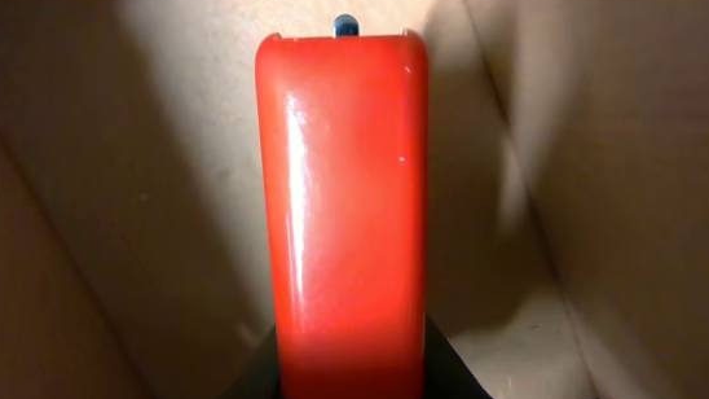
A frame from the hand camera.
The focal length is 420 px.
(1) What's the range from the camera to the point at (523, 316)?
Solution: 130 mm
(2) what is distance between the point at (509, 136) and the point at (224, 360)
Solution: 107 mm
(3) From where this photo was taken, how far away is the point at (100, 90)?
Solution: 110 mm
